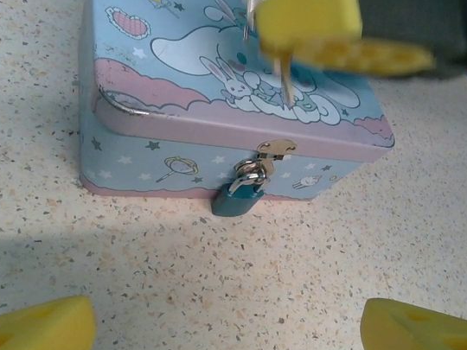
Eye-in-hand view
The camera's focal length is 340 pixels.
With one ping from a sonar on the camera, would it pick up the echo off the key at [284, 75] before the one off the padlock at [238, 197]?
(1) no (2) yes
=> 2
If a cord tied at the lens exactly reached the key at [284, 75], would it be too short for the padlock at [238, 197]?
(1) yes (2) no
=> 1
